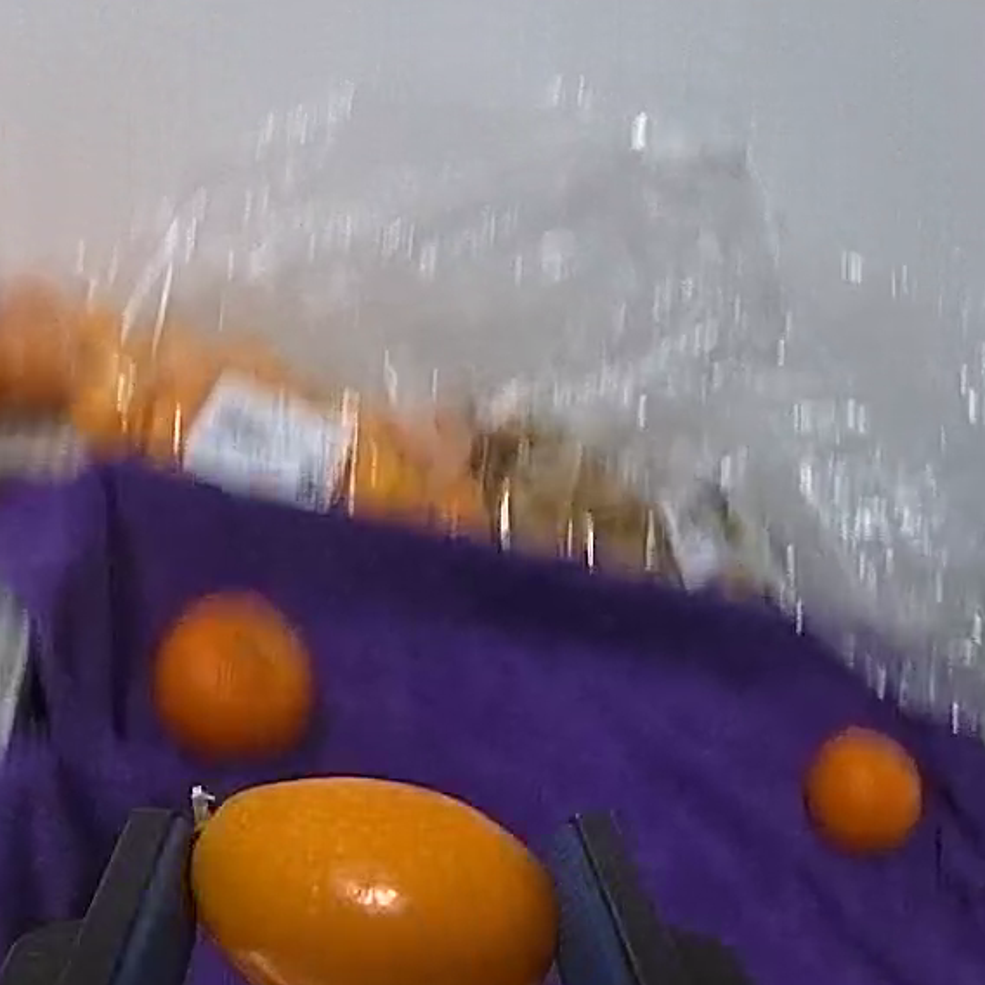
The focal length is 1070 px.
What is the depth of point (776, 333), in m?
0.421
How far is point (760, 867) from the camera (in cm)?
30.3
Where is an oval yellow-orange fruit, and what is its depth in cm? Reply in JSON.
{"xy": [373, 909], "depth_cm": 10.7}
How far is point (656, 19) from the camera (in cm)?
44.2
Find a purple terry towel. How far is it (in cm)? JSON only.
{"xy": [508, 682], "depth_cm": 35.2}
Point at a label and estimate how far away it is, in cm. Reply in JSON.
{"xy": [259, 439], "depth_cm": 39.9}
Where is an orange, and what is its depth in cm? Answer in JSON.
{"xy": [229, 659], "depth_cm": 27.0}
